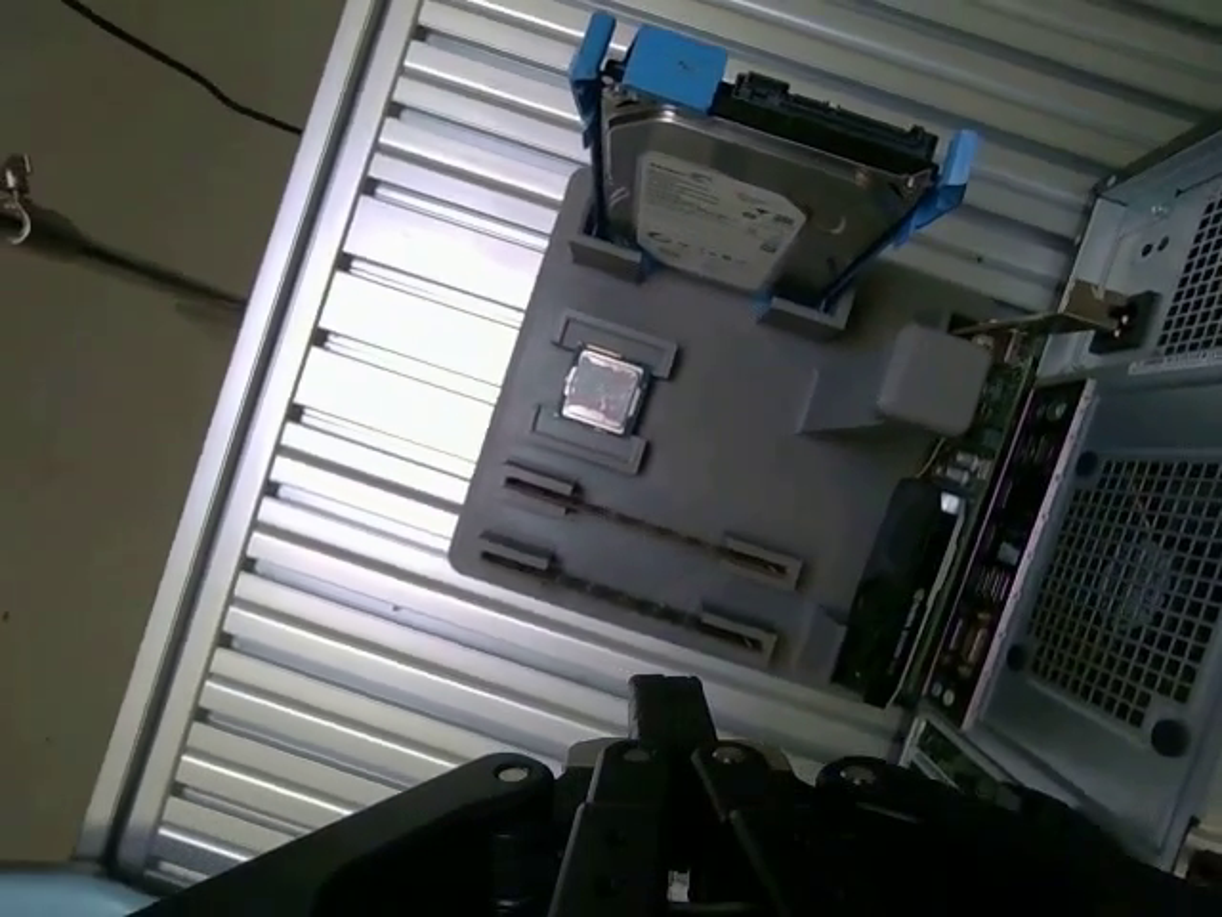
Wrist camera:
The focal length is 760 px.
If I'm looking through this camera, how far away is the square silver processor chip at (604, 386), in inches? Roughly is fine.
14 in
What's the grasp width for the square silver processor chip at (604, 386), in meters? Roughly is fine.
0.04 m
